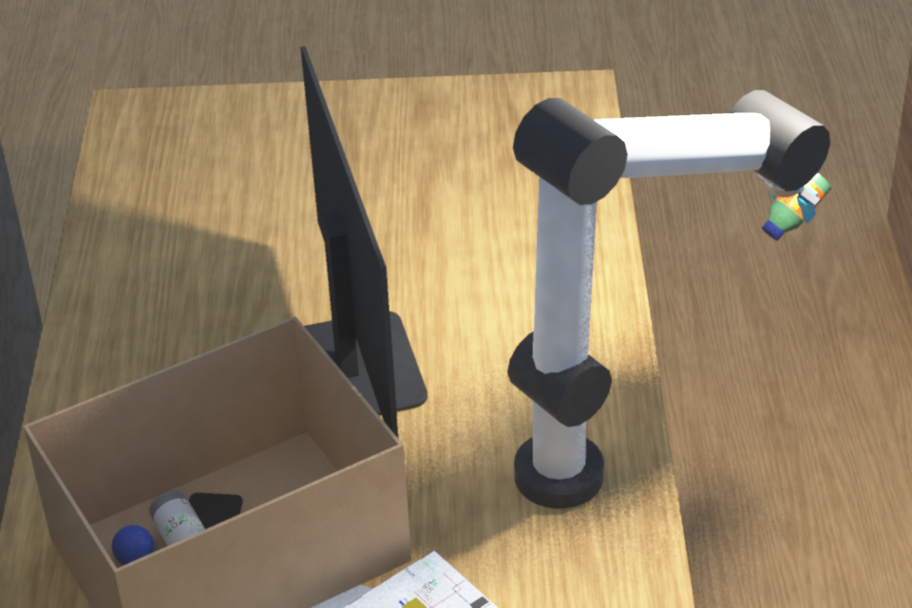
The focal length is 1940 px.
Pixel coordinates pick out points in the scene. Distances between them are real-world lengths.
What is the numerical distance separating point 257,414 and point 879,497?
135.5cm

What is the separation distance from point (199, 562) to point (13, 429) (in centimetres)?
130.7

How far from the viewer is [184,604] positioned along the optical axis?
2.428m

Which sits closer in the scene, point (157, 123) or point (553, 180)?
point (553, 180)

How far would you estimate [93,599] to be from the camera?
2.540 m

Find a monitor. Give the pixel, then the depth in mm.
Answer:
[356,277], 2710 mm

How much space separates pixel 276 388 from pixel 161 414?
177mm

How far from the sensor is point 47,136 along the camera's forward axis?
4.515 m

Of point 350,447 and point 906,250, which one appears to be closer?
point 350,447

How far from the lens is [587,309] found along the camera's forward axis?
2.507m

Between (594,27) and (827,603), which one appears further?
(594,27)

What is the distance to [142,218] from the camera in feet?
10.548

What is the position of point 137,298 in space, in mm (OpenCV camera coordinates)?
(-502, -8, 3058)

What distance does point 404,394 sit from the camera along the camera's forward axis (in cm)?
285.7

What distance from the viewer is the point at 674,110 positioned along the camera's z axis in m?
4.515

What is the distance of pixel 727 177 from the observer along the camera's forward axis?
14.158 feet

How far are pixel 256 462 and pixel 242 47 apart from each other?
7.210ft

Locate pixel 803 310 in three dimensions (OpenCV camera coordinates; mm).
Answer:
(710, 13, 3967)
